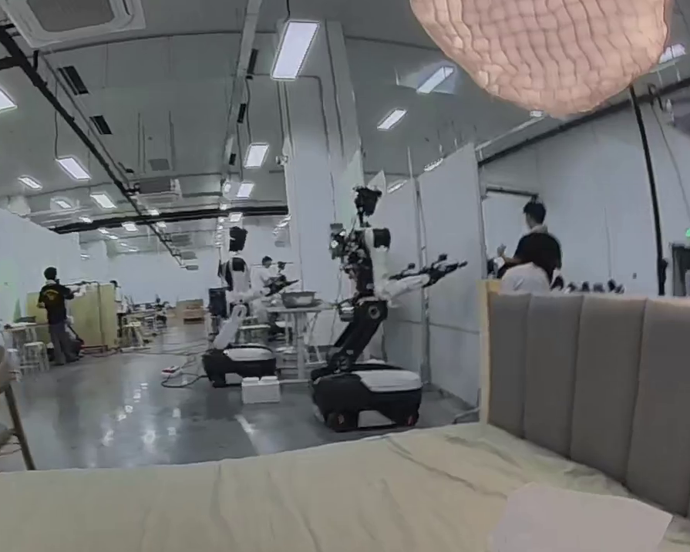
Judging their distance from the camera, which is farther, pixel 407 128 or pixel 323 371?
pixel 407 128

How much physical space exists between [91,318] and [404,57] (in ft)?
22.385

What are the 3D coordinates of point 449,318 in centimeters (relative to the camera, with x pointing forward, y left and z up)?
(327.1, -78.3, -28.6)

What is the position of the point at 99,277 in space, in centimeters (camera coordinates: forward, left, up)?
(686.6, 424.2, 11.6)

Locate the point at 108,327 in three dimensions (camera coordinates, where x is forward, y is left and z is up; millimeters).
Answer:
(6525, 3910, -746)

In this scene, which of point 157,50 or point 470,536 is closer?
point 470,536

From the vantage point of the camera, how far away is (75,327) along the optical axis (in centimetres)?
629.5

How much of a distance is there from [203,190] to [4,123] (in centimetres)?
379.8

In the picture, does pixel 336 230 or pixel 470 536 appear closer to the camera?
pixel 470 536

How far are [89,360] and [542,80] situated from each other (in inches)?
266.53

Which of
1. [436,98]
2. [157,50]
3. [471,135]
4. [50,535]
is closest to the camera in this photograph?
[50,535]

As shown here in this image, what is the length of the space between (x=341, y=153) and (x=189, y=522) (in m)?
6.079

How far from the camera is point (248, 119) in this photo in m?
7.003

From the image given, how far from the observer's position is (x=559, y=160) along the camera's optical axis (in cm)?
752.4

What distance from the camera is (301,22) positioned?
12.302 ft

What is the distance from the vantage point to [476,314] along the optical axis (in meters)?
2.861

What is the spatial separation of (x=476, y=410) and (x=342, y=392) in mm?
917

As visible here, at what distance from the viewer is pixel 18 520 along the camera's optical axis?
1.740ft

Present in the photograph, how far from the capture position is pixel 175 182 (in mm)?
7766

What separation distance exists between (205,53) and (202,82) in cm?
54.3

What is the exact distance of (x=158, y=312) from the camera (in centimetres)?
689.3

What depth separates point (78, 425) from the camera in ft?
9.149

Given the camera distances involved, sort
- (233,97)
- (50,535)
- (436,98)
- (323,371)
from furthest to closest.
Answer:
(436,98)
(233,97)
(323,371)
(50,535)
